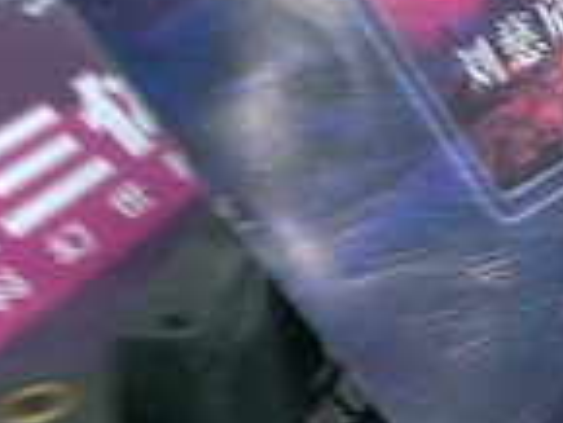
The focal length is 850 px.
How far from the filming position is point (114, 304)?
0.376 ft

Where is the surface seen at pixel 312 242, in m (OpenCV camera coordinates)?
(0.003, 0.003, 0.073)

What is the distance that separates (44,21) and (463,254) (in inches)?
3.52

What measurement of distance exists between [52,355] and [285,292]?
1.72 inches

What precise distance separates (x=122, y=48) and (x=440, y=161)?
0.031 metres

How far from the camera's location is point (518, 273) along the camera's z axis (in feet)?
0.259

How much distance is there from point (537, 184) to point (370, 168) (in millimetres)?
18

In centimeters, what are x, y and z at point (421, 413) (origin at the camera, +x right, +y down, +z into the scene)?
(1.3, 1.8, 7.6)

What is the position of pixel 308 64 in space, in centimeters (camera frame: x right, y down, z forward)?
(0.3, -1.2, 7.2)

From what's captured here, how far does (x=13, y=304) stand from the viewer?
11.3 centimetres

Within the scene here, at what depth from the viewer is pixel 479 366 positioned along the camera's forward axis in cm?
8.5

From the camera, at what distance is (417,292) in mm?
75

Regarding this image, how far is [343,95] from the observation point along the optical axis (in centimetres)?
7.3

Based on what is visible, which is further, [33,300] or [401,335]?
[33,300]

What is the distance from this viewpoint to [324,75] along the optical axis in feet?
0.237

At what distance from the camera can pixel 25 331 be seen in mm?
112

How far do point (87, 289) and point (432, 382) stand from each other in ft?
0.177

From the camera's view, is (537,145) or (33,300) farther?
(33,300)

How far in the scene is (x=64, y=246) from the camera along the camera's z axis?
119mm

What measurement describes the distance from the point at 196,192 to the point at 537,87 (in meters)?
0.061

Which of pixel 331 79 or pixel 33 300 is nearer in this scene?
pixel 331 79
